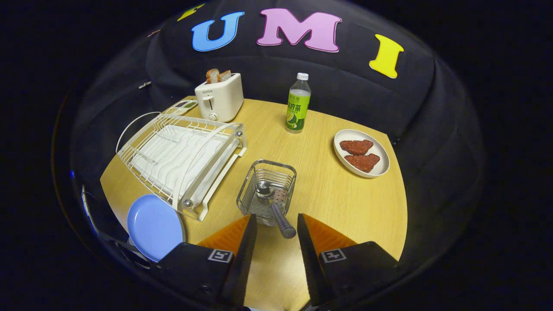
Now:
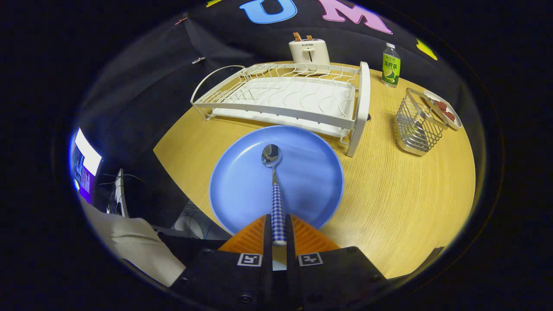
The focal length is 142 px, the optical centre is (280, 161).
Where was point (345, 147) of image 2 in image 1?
[197, 214]
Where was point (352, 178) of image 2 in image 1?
[194, 237]
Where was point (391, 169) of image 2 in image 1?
hidden
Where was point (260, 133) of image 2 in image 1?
[148, 195]
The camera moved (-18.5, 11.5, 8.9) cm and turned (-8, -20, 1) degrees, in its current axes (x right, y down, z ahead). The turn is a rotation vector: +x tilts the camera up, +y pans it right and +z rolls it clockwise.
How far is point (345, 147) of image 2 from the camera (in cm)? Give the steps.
In image 1: (197, 214)
Lens distortion: too large to triangulate
Depth ≈ 21.4 cm
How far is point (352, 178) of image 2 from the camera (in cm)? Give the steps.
In image 1: (194, 237)
Lens distortion: too large to triangulate
Depth ≈ 17.9 cm
